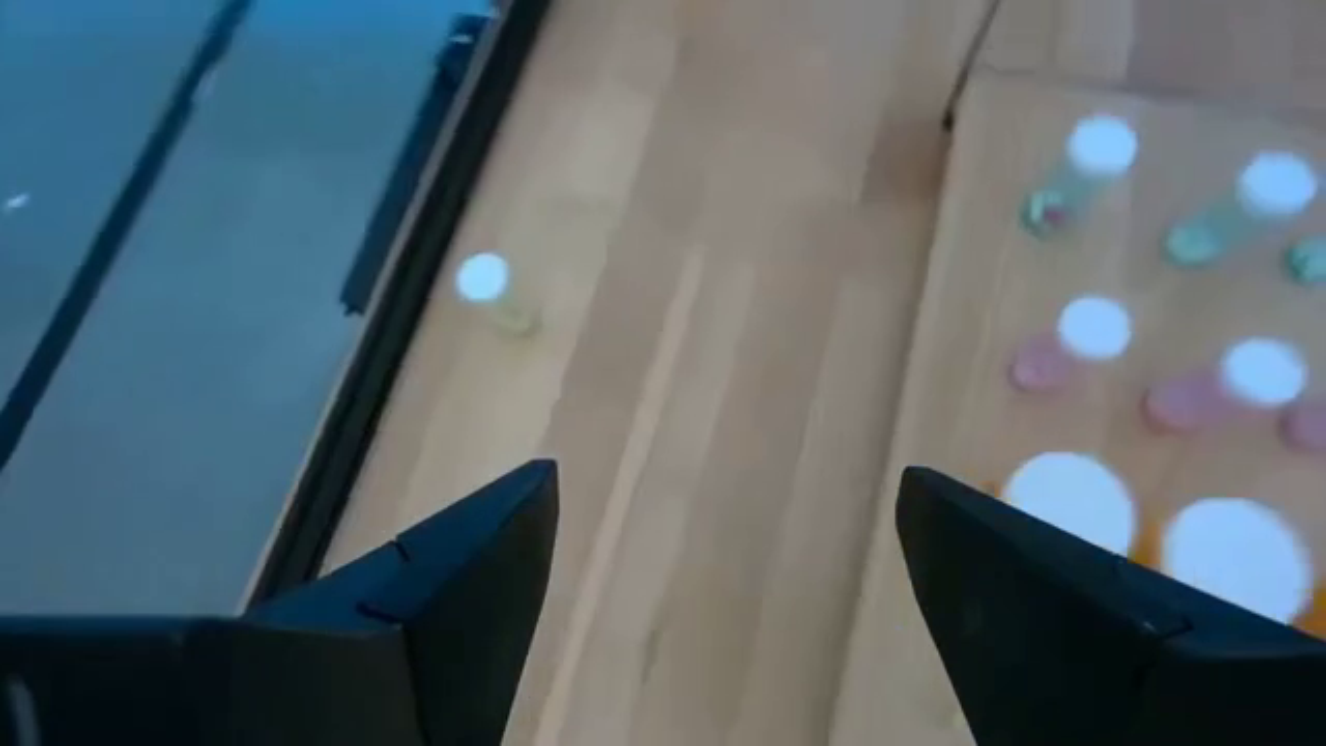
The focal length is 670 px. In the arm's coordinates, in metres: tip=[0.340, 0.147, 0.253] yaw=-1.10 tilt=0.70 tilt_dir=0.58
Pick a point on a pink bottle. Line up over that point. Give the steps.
Pink bottle: at (1254, 382)
Spot straight below the gripper: (734, 584)
Offset right in the picture ≈ 0.204 m
Offset up in the picture ≈ 0.067 m
Picture right, in the arm's axes = (cos(yaw), sin(yaw)) = (cos(-1.10), sin(-1.10)) = (0.454, -0.891)
Picture up, in the arm's axes = (-sin(yaw), cos(yaw)) = (0.891, 0.454)
Move = offset right * picture right + offset up * picture up = 0.204 * (0.454, -0.891) + 0.067 * (0.891, 0.454) = (0.152, -0.151) m
Target = tip + move = (0.340, 0.147) + (0.152, -0.151) = (0.492, -0.004) m
Distance to move = sqrt(0.152^2 + (-0.151)^2) = 0.214 m
Lined up already (within 0.02 m)? 0.214 >= 0.02, so no
